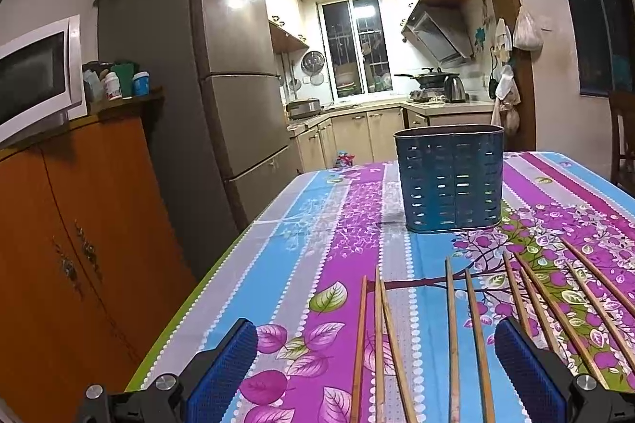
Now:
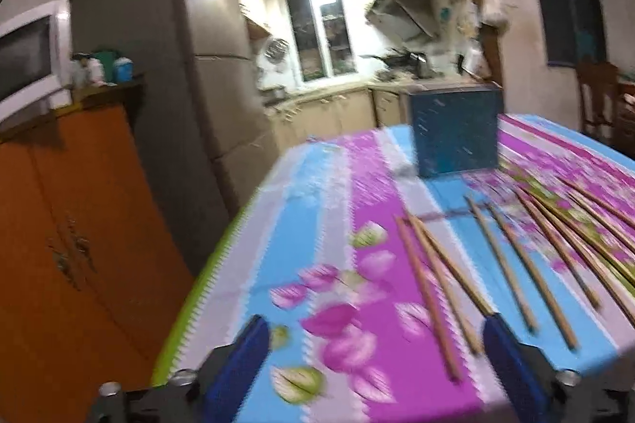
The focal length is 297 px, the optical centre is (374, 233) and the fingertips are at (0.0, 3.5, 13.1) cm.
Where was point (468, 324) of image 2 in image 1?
out of view
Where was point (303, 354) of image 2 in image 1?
[231, 413]
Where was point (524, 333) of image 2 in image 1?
out of view
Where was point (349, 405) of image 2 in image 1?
out of view
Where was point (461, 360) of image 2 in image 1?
out of view
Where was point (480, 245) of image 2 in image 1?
[438, 328]
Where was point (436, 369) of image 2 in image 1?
out of view
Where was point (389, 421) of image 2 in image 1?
out of view
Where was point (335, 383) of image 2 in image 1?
out of view
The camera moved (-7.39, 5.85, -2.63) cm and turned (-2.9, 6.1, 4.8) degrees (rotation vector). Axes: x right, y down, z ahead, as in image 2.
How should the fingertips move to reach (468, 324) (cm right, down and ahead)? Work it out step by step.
In image 1: out of view, so can't triangulate
Depth by eye ≈ 21.6 cm
Right of the camera ≈ 7.4 cm
Down from the camera ≈ 7.1 cm
From the fingertips = (right, down, depth) − fingertips = (7.4, 7.1, 21.6) − (0.0, 3.5, 13.1) = (7.4, 3.6, 8.5) cm
Between the fingers? no
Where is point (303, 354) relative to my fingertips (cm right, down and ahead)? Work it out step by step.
In image 1: (231, 413)
Lens distortion: too large to triangulate
Depth by eye ≈ 21.7 cm
Right of the camera ≈ -5.7 cm
Down from the camera ≈ 9.5 cm
From the fingertips = (right, down, depth) − fingertips = (-5.7, 9.5, 21.7) − (0.0, 3.5, 13.1) = (-5.7, 6.0, 8.6) cm
Between the fingers? no
